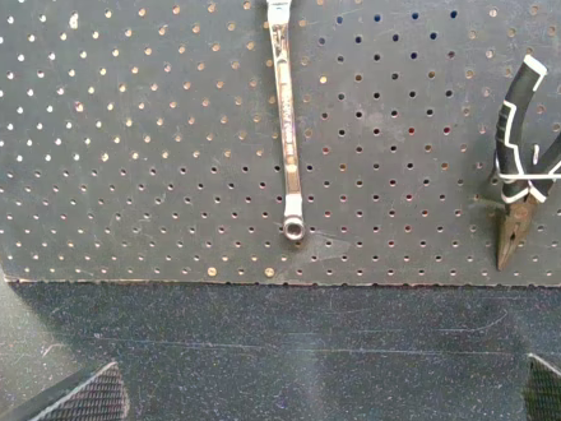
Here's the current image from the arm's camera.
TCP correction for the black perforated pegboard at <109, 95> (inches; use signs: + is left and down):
(+7.0, -1.0)
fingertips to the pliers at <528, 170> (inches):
11.0
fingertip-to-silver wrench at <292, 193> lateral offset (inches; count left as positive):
+1.3
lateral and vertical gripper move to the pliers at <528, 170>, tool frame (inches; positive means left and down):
(-5.8, +0.9)
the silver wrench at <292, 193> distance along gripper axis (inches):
9.5
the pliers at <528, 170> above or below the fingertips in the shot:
above
